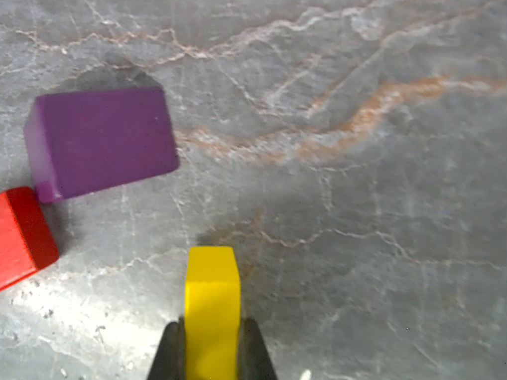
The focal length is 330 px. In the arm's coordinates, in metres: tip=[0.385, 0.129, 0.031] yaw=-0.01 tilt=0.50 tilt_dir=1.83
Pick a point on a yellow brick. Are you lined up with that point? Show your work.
Yellow brick: at (212, 284)
Where the gripper would land: (211, 338)
Gap right in the picture ≈ 0.001 m
Gap up in the picture ≈ 0.017 m
Picture right, in the arm's axes = (cos(yaw), sin(yaw)) = (cos(-0.01), sin(-0.01)) = (1.000, -0.010)
Picture up, in the arm's axes = (-sin(yaw), cos(yaw)) = (0.010, 1.000)
Move = gap right * picture right + gap up * picture up = 0.001 * (1.000, -0.010) + 0.017 * (0.010, 1.000) = (0.001, 0.017) m
New position = tip + move = (0.385, 0.129) + (0.001, 0.017) = (0.386, 0.146) m
Length of the move = sqrt(0.001^2 + 0.017^2) = 0.017 m
Lined up (within 0.02 m)? 0.017 < 0.02, so yes
